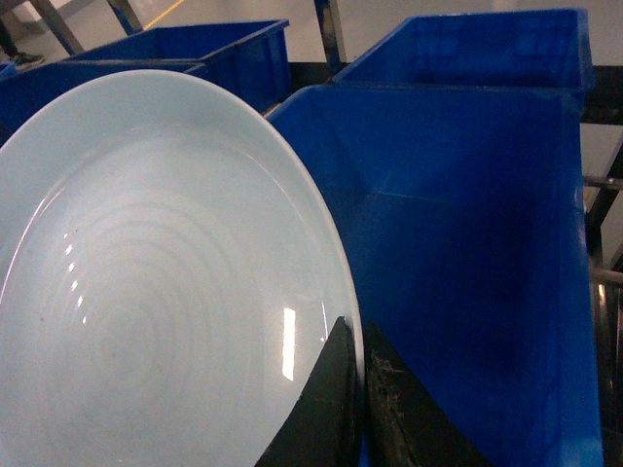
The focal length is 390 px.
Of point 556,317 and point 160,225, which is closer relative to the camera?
point 160,225

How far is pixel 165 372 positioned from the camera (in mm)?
125

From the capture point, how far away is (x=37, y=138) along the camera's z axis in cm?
13.7

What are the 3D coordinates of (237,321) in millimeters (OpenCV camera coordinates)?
(-25, 24, 118)

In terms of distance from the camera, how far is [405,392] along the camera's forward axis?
0.073 meters

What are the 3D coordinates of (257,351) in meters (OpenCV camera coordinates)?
(-0.018, 0.032, 0.113)

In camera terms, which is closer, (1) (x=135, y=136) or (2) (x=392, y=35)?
(1) (x=135, y=136)

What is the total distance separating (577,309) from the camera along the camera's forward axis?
0.209 m

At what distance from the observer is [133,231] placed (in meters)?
0.139

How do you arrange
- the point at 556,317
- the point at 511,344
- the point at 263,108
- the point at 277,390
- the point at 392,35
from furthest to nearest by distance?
1. the point at 263,108
2. the point at 392,35
3. the point at 511,344
4. the point at 556,317
5. the point at 277,390

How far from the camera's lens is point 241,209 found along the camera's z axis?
0.393 feet

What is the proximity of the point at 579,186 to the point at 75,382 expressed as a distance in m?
0.341

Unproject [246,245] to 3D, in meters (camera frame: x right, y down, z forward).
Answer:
(-0.022, 0.001, 0.119)

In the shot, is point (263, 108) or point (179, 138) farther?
point (263, 108)

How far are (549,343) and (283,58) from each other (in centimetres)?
95.9

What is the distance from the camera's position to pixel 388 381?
2.95 inches

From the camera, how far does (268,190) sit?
0.114 meters

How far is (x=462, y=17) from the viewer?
80.5 centimetres

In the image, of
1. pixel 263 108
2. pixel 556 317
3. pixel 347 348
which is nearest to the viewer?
pixel 347 348

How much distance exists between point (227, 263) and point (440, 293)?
371mm

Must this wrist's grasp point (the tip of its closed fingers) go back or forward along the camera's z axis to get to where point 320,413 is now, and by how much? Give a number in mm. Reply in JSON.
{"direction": "back", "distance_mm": 33}

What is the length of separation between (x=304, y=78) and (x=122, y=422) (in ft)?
3.438

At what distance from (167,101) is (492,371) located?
372mm

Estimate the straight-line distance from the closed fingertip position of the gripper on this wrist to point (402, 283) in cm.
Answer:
37.8

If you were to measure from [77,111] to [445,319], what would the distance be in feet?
1.267

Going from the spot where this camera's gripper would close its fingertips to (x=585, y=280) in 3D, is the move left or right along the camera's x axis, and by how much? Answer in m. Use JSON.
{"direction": "right", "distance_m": 0.144}

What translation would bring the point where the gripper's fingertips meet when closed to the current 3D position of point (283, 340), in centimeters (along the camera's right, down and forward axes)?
(-1.9, 0.5, 0.9)
